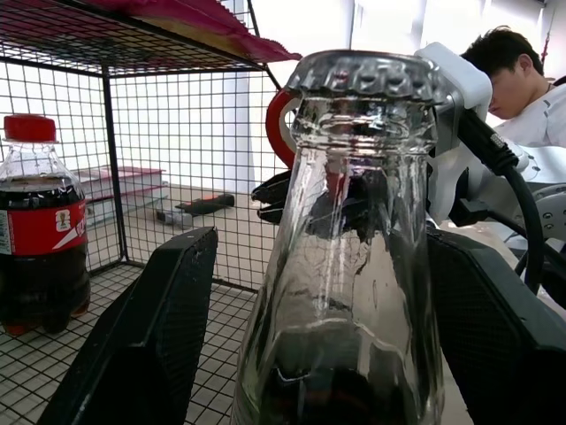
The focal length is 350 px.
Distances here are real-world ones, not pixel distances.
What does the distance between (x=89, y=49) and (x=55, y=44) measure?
0.02 meters

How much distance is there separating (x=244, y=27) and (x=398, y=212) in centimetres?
16.6

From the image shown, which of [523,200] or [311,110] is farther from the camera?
[523,200]

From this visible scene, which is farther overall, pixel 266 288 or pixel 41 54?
pixel 41 54

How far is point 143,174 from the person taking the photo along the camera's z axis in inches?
24.39

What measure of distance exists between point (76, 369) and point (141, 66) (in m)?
0.31

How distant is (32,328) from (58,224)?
0.09m

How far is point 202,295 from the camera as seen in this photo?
0.08 metres

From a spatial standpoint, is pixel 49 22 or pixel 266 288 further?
pixel 49 22

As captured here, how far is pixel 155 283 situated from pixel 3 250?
0.26 metres

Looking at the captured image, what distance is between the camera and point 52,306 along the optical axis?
0.890 ft

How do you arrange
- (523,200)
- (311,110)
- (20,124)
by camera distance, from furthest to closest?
(20,124) > (523,200) > (311,110)

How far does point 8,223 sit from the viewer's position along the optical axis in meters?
0.24

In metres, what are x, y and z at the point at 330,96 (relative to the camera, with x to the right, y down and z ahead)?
(0.009, -0.024, 0.071)

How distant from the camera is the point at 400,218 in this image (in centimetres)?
7.4

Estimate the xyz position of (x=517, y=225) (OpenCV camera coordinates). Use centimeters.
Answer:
(15.3, 0.8, 23.0)

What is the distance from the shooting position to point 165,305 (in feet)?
0.20

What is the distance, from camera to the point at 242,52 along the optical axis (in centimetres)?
24.0

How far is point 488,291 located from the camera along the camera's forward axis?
0.07 meters

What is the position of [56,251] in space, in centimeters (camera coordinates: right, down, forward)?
(-17.5, 3.0, 26.3)

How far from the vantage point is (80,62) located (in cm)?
29.1

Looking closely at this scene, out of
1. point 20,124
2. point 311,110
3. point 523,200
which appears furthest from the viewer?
point 20,124

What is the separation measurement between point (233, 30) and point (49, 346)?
252 mm
